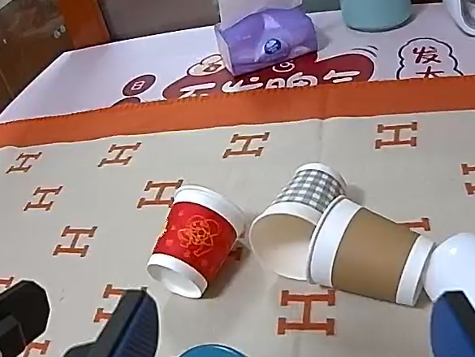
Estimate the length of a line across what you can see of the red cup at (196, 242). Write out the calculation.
Physical size ≈ 5.6 cm
Opposite edges: (165, 225), (224, 259)
Size in the image = √((224 − 165)² + (259 − 225)²) = 68 px
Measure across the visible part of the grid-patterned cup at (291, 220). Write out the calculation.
Physical size ≈ 9.8 cm
Opposite edges: (271, 269), (317, 162)
Size in the image = √((317 − 271)² + (269 − 162)²) = 116 px
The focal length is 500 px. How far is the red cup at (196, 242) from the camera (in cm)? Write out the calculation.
Depth = focal length × physical size ÷ size in the image = 500 × 5.6 ÷ 68 = 41.2 cm
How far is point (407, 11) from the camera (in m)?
0.730
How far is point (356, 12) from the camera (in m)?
0.728
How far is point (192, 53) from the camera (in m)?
0.797
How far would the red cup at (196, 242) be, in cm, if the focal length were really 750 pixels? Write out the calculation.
Depth = focal length × physical size ÷ size in the image = 750 × 5.6 ÷ 68 = 61.8 cm
